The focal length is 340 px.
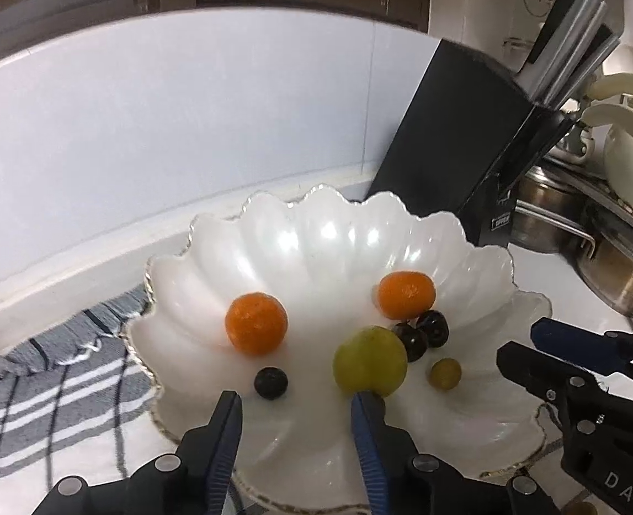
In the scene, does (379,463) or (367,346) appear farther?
(367,346)

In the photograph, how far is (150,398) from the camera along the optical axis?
203mm

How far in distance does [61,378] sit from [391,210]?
1.083 ft

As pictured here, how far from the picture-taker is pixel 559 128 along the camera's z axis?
219mm

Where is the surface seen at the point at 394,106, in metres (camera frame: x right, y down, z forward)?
(0.103, -0.200, 0.406)

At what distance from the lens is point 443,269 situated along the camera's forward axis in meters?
0.290

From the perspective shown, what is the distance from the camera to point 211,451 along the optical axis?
0.245 ft

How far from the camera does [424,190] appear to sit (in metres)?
0.330

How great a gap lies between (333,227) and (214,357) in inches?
6.42

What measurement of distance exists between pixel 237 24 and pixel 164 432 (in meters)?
0.312

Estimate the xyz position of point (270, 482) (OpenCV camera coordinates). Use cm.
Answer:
(-1.9, 9.6, 12.2)

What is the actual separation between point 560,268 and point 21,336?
0.637m

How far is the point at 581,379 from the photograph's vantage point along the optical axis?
99 millimetres

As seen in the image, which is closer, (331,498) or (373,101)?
(331,498)

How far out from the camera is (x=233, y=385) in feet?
0.675

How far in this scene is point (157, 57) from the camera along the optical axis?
22.3 cm

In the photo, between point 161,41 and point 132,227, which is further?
point 132,227
